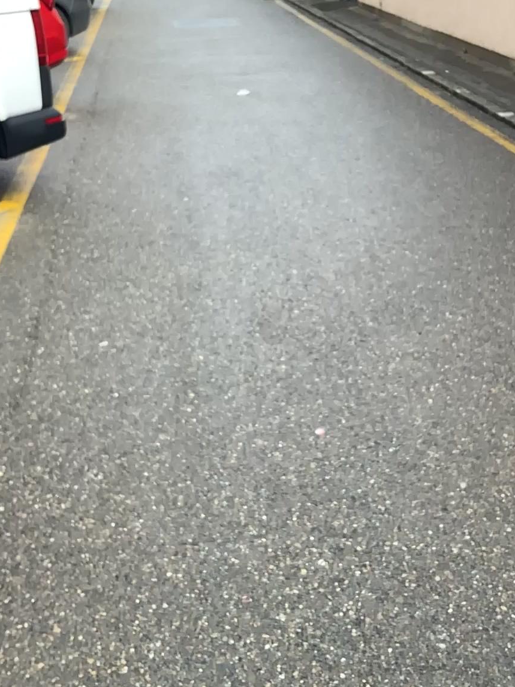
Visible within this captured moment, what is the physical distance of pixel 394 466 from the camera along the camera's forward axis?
286cm

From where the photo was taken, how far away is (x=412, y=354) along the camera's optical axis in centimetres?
357

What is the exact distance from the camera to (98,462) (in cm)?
294

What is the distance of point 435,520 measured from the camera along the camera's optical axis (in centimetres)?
261

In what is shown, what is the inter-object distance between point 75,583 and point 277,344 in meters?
1.47

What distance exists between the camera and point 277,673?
212cm

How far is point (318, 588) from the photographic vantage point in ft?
7.78

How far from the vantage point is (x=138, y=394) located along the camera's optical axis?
3.34 m

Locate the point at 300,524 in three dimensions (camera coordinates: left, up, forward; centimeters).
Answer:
(-12, -48, 261)

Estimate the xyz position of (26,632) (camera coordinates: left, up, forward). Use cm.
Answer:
(52, -65, 227)

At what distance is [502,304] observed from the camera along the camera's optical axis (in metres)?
3.99

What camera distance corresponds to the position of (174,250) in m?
4.71

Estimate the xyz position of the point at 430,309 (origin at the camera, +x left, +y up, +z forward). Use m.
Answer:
(-0.71, 0.14, 3.95)
